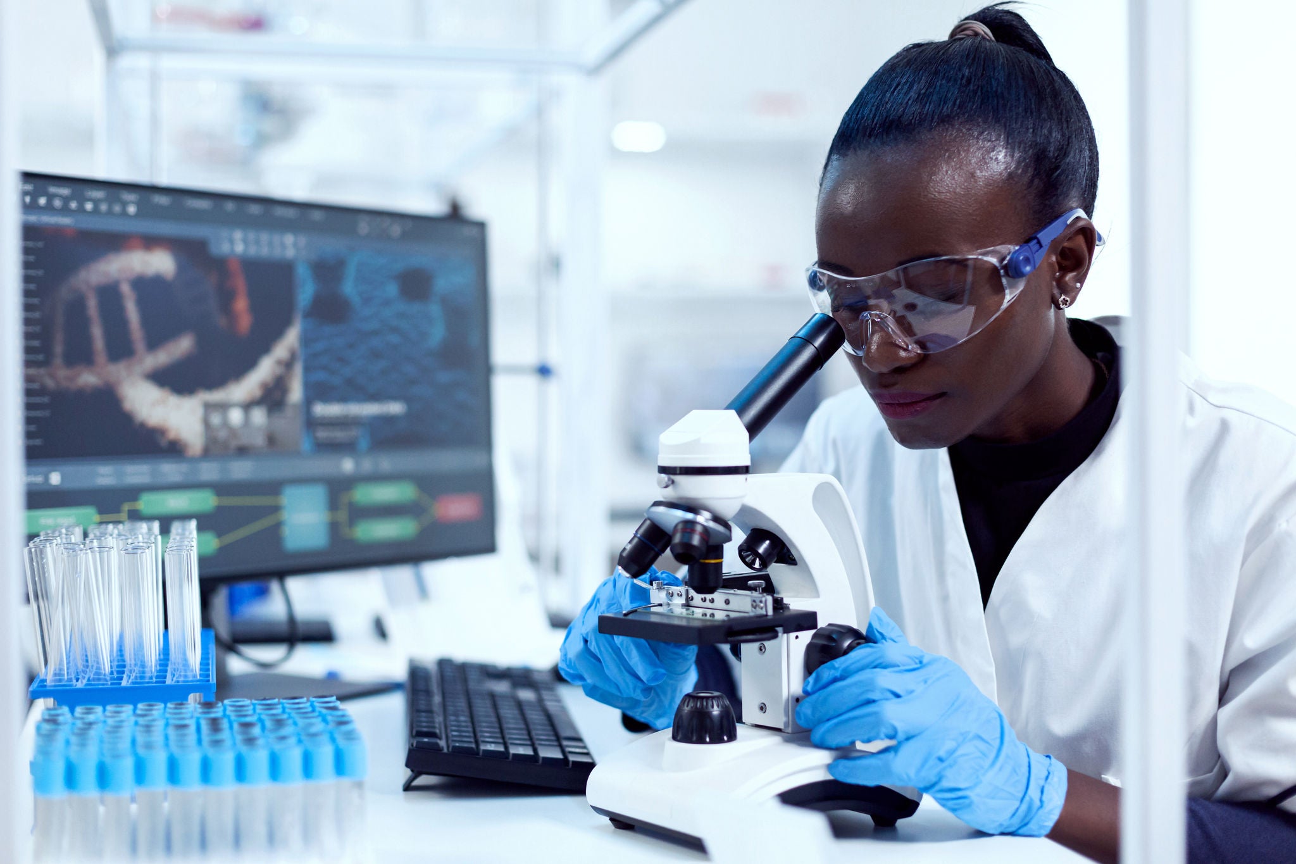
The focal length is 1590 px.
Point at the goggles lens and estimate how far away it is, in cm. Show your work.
Location: (918, 300)
Edges: (819, 309), (1019, 290)
Size in pixels = √((1019 − 819)² + (309 − 290)²) = 201 px
Physical size ≈ 14.9 cm
Depth = focal length × physical size ÷ size in pixels = 1590 × 14.9 ÷ 201 = 117.9 cm
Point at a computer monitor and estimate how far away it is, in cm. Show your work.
Location: (255, 376)
Edges: (26, 310), (489, 442)
Size in pixels = √((489 − 26)² + (442 − 310)²) = 481 px
Physical size ≈ 43.4 cm
Depth = focal length × physical size ÷ size in pixels = 1590 × 43.4 ÷ 481 = 143.5 cm
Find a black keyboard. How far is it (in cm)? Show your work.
Location: (492, 726)
Edges: (406, 701), (592, 758)
Size in pixels = √((592 − 406)² + (758 − 701)²) = 195 px
Physical size ≈ 14.9 cm
Depth = focal length × physical size ÷ size in pixels = 1590 × 14.9 ÷ 195 = 121.5 cm
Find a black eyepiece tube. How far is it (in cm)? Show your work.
Location: (787, 372)
Edges: (743, 424), (834, 321)
Size in pixels = √((834 − 743)² + (424 − 321)²) = 137 px
Physical size ≈ 10.2 cm
Depth = focal length × physical size ÷ size in pixels = 1590 × 10.2 ÷ 137 = 118.4 cm
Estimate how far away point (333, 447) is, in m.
1.484
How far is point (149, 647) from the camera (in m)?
1.132
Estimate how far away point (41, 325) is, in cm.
130.6
